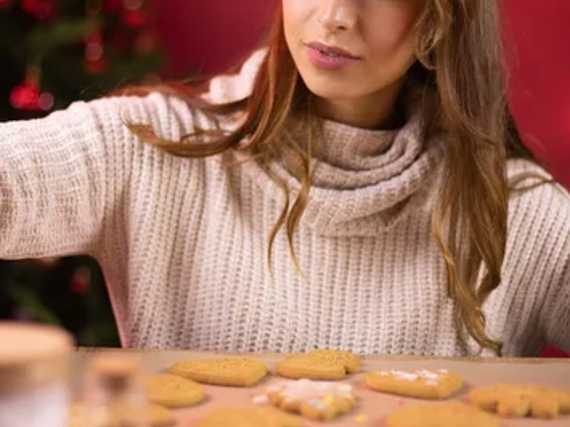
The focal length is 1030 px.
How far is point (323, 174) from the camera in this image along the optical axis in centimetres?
149

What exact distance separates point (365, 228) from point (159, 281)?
31 centimetres

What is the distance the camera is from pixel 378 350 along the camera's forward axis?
148 cm

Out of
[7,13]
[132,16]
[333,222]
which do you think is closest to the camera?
[333,222]

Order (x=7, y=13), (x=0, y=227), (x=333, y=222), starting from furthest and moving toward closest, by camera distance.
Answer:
(x=7, y=13), (x=333, y=222), (x=0, y=227)

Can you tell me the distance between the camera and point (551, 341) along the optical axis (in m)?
1.63

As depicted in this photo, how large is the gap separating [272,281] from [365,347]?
0.16 meters

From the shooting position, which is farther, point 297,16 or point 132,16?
point 132,16

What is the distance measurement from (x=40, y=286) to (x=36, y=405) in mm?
1930

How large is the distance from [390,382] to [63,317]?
5.32 feet

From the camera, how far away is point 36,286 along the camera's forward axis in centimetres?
242

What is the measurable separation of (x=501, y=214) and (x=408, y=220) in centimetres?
14

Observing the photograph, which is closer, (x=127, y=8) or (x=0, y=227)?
(x=0, y=227)

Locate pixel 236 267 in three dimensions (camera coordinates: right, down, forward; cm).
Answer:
(-7, 8, 149)

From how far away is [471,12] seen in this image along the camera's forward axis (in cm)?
147

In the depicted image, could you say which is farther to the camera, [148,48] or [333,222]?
[148,48]

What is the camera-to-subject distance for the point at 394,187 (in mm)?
1473

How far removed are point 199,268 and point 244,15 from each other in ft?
4.71

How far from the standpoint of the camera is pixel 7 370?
0.57 metres

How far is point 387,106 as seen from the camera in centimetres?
160

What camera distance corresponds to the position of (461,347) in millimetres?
1526

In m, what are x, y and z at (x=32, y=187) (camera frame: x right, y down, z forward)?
(-0.32, -0.03, 1.29)

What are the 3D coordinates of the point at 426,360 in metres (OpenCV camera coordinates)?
(0.16, 0.16, 1.17)
